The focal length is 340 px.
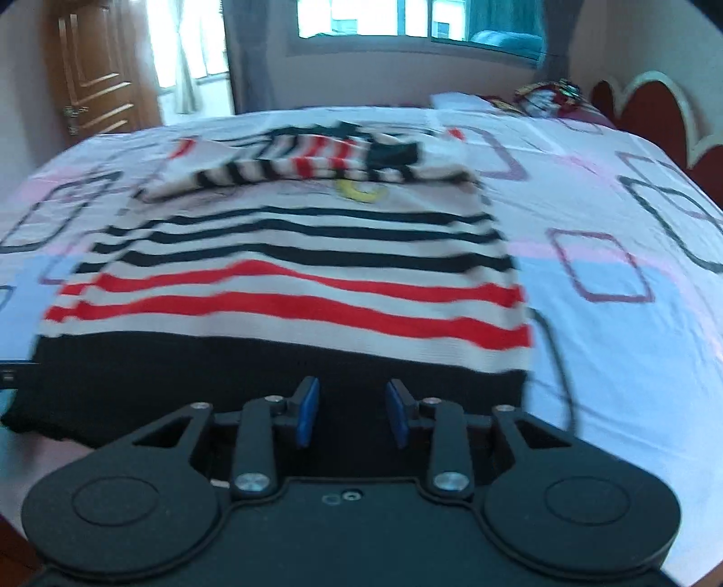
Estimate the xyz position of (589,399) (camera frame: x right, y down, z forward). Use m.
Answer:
(0.141, 0.055, 0.165)

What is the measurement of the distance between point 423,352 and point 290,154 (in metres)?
0.33

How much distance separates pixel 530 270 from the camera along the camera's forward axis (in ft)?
0.81

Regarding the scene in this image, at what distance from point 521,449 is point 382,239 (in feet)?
0.74

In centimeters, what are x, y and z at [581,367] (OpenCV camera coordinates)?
(14.5, 3.8, 18.1)

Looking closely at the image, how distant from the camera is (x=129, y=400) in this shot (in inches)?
6.61

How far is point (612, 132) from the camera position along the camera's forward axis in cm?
59.0

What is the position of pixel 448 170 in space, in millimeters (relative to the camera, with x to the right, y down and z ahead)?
(103, -156, 346)

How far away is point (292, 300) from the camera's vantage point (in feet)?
0.68

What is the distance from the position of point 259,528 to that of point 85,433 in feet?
0.62

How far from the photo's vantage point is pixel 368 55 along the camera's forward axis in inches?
64.32

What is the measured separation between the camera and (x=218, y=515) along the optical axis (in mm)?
48

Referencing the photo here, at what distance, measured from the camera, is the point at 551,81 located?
1.52 meters

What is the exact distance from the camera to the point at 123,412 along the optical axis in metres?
0.16

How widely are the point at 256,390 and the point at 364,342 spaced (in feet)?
0.22

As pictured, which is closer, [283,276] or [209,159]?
[283,276]

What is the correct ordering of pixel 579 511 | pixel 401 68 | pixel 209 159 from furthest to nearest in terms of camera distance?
pixel 401 68 > pixel 209 159 > pixel 579 511

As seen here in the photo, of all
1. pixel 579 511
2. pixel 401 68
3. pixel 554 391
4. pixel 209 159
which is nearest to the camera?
pixel 579 511

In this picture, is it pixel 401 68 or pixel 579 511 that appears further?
pixel 401 68

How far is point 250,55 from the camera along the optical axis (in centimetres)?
152.6

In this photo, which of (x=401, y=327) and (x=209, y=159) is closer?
(x=401, y=327)

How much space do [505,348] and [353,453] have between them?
112 millimetres

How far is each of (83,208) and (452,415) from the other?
59.9 cm
